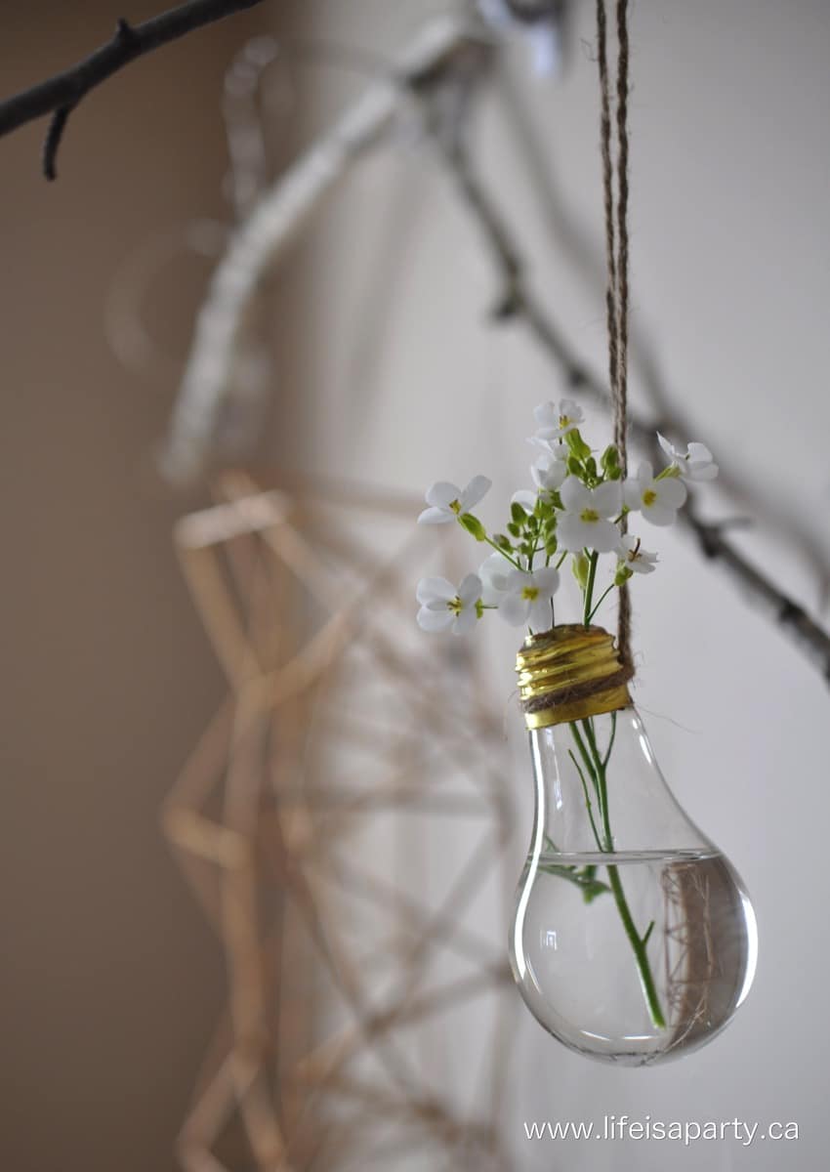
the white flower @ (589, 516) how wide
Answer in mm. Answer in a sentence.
The estimated width of the white flower @ (589, 516) is 16 mm.
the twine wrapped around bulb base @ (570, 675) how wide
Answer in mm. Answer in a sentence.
The estimated width of the twine wrapped around bulb base @ (570, 675) is 26 mm.
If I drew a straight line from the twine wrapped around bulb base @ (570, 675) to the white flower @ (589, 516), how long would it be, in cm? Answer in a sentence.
A string stretched from the twine wrapped around bulb base @ (570, 675) to the white flower @ (589, 516) would measure 3.8 cm.
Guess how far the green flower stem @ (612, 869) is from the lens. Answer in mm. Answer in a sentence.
The distance between the lens and the green flower stem @ (612, 869) is 394 mm.
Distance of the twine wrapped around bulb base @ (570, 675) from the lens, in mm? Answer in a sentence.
The range from the camera to the twine wrapped around bulb base @ (570, 675) is 398 mm.
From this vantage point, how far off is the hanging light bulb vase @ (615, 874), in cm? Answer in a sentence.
The range from the camera to the hanging light bulb vase @ (615, 874) is 39.3 cm.
